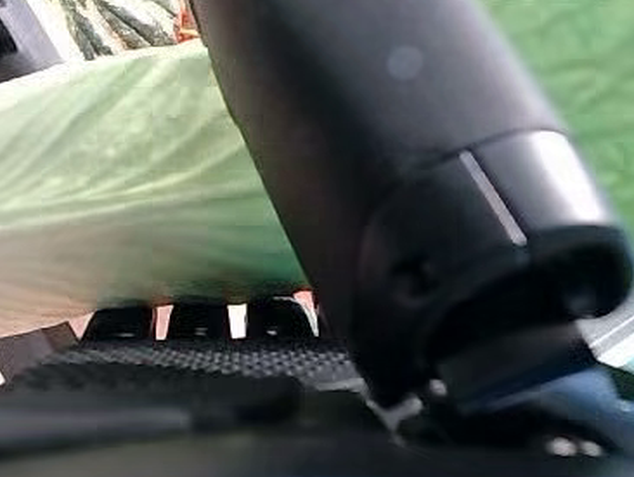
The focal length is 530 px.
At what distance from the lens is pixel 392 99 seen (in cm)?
6.1

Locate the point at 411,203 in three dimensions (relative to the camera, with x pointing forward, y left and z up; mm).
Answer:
(58, -10, 4)

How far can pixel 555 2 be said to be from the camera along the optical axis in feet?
0.30

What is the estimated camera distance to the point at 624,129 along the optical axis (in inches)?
3.75

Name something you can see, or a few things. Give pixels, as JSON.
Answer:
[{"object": "cabbage", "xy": [58, 200]}]

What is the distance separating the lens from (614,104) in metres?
0.09

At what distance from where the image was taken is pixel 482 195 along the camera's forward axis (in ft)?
0.19

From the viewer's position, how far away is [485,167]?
0.188 ft

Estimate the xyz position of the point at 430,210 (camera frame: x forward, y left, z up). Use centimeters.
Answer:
(5.8, -1.2, 0.3)

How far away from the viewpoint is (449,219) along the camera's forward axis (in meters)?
0.06

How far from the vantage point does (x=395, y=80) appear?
2.41 inches
